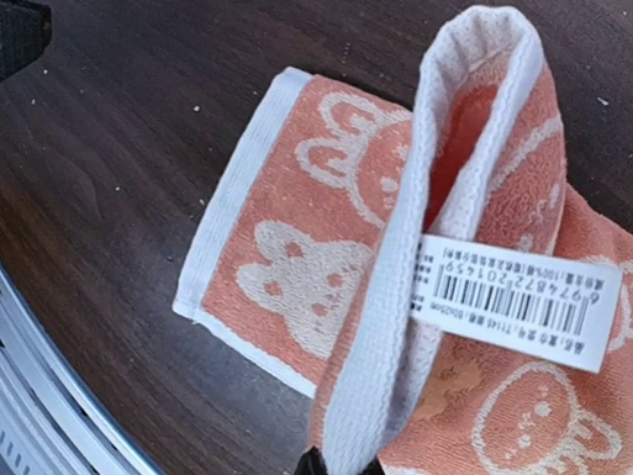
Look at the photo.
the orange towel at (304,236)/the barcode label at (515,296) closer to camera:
The barcode label
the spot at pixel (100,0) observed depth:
22.7 centimetres
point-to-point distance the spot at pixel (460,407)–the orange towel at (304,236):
9.0 centimetres
